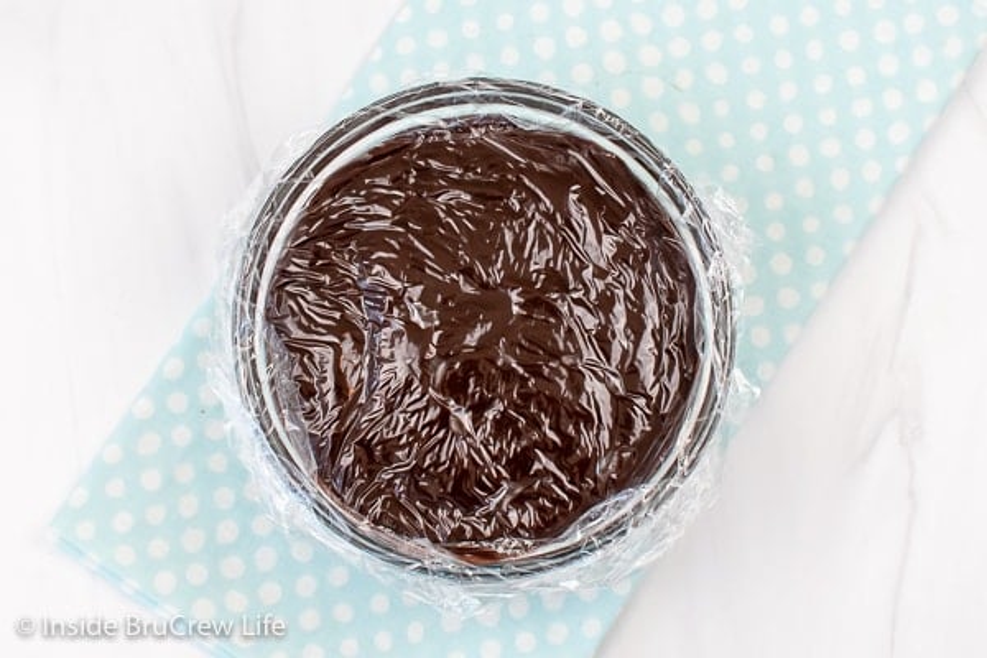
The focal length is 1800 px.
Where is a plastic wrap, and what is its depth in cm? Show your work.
Location: (482, 341)
Endpoints: (236, 217), (714, 454)
Size in the image = sqrt((714 - 236)^2 + (454 - 217)^2) = 534 px
True size ≈ 19.0 cm
Depth = focal length * true size / size in the image = 1800 * 19.0 / 534 = 64.0 cm
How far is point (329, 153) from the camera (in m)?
0.65
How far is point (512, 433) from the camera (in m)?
0.63
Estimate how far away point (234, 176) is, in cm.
71.1
